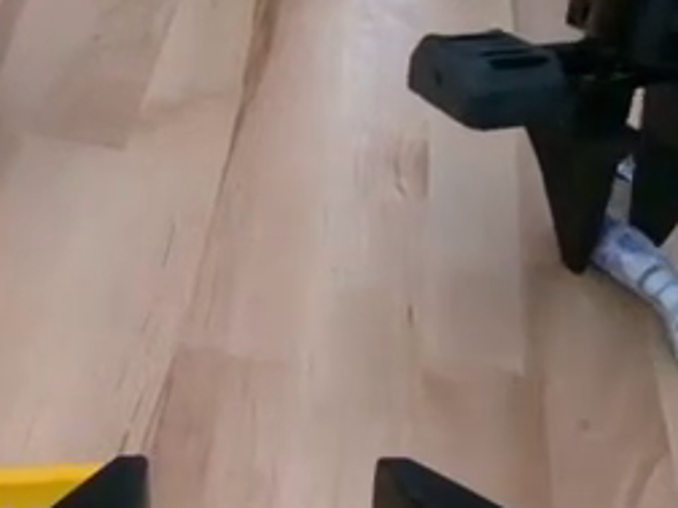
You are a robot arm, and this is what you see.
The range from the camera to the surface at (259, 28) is 47.8 centimetres.
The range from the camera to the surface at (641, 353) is 36.7 centimetres.
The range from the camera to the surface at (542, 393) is 34.1 centimetres.
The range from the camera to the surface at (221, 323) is 33.2 centimetres.
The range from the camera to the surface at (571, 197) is 36.8 centimetres.
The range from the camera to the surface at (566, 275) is 39.0 centimetres.
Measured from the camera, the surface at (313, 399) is 31.7 centimetres away.
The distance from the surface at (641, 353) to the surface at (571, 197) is 6.8 centimetres.
